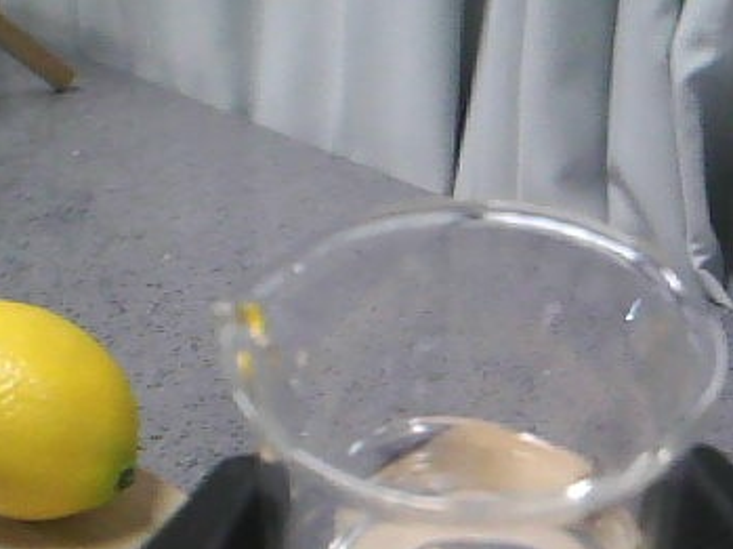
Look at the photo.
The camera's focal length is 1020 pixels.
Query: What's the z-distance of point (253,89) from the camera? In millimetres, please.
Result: 796 mm
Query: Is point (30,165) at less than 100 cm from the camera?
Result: yes
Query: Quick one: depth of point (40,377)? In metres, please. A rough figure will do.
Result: 0.32 m
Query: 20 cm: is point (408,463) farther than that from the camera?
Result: no
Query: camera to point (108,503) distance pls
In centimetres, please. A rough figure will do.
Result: 36 cm
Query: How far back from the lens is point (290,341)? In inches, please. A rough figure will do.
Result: 5 in
